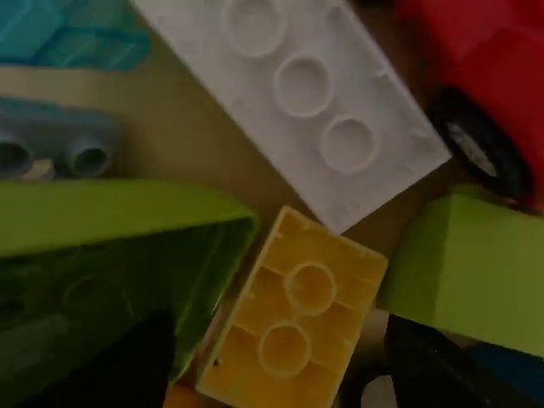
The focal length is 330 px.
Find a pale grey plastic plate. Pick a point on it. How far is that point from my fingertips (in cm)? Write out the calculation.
Where the fingertips would meet: pixel (280, 327), depth: about 9.5 cm
Pale grey plastic plate: pixel (336, 128), depth: about 7.5 cm
Ahead = object depth - fingertip depth = 7.5 - 9.5 = -2.0 cm
Right of the fingertips: about 1.2 cm
Down from the fingertips: about -5.2 cm
Straight-line distance = sqrt(ahead^2 + right^2 + down^2) = sqrt((-2.0)^2 + 1.2^2 + (-5.2)^2) = 5.7 cm
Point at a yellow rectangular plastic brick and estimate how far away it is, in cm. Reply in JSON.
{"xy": [310, 288], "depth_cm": 9.2}
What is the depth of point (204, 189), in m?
0.092
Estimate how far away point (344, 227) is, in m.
0.082
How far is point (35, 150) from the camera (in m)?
0.072
